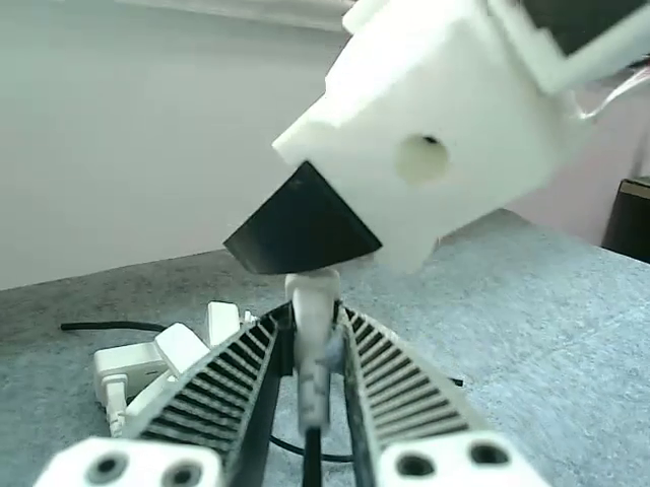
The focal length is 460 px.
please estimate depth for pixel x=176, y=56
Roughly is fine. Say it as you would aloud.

four hundred eleven millimetres

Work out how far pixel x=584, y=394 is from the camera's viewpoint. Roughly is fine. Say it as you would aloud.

three hundred sixty-six millimetres

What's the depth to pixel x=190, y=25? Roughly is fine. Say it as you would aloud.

four hundred nine millimetres

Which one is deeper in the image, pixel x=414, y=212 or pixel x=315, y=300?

pixel x=315, y=300

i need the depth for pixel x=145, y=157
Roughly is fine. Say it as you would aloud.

four hundred twenty-nine millimetres

